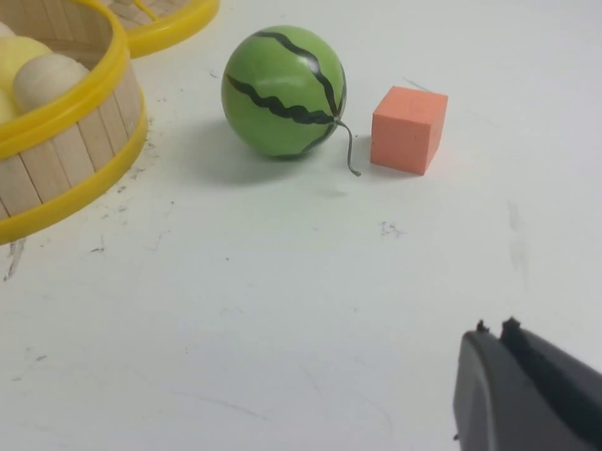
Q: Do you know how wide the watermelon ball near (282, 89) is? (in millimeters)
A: 73 mm.
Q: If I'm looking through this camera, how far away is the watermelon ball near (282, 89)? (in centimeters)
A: 31.8 cm.
